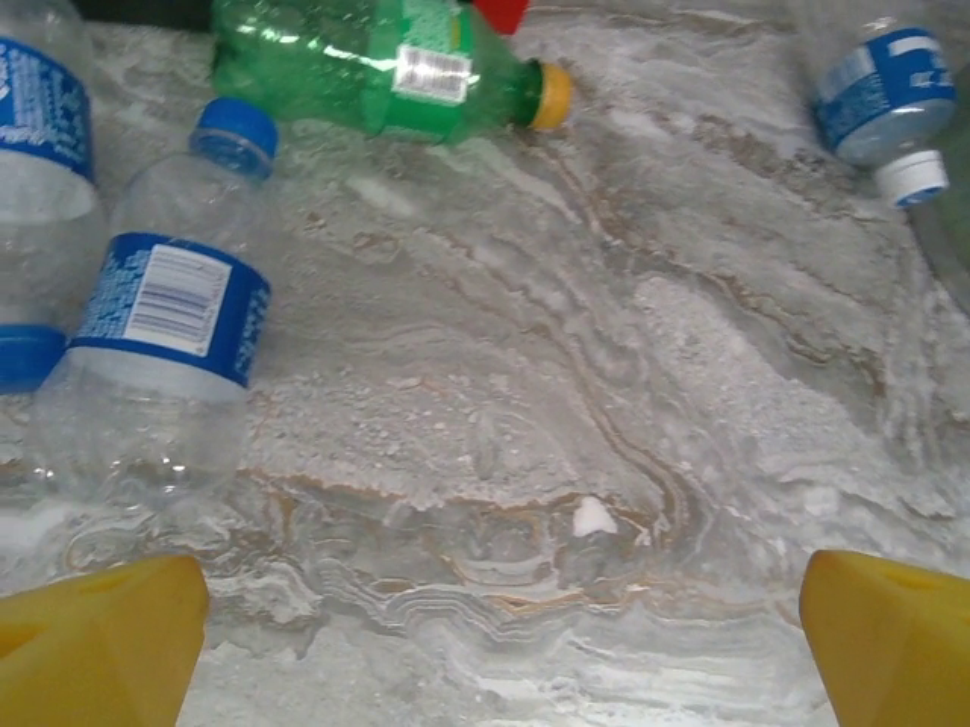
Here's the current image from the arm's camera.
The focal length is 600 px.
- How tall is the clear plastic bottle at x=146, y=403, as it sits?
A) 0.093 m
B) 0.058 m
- B
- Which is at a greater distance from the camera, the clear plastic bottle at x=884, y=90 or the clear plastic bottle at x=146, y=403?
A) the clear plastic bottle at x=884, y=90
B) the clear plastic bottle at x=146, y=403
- A
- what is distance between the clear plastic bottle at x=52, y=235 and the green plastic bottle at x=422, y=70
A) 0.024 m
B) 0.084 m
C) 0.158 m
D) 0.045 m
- C
